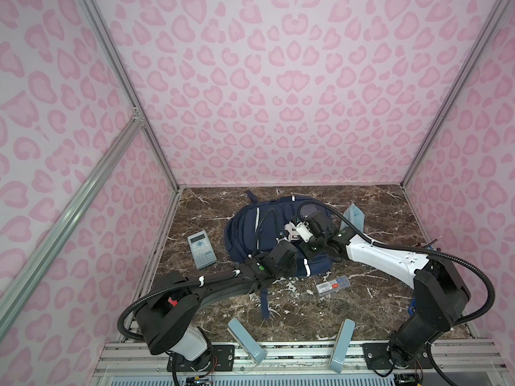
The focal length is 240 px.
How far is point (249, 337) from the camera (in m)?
0.748
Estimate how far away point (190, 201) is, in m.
1.178
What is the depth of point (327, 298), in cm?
87.0
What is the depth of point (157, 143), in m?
1.053
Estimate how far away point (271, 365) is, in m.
0.735
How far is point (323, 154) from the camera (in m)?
1.134
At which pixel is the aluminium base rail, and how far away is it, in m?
(309, 364), 0.737 m
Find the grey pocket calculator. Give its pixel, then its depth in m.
(203, 254), 0.970 m
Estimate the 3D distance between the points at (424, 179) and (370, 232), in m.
0.376
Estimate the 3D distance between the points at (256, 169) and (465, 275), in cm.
96.2
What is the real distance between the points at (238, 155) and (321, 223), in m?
0.616
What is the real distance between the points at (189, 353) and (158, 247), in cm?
56.4
